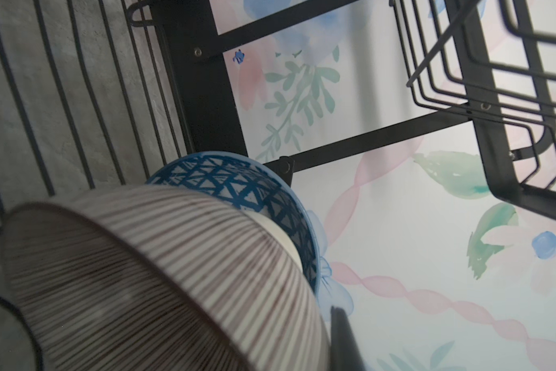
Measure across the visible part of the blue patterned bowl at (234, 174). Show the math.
True size ≈ 8.6 cm
Edge pixels: (180, 158), (317, 247)
Size in pixels = √((317 − 180)² + (247 − 158)²) = 163 px
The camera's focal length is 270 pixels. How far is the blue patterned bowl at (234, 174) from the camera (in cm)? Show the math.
Depth = focal length × true size ÷ size in pixels = 270 × 8.6 ÷ 163 = 14.2 cm
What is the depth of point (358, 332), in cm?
34.2
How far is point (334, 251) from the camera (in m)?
0.321
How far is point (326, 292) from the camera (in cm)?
33.4
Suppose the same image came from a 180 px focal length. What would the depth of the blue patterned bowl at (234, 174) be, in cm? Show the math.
Depth = focal length × true size ÷ size in pixels = 180 × 8.6 ÷ 163 = 9.5 cm
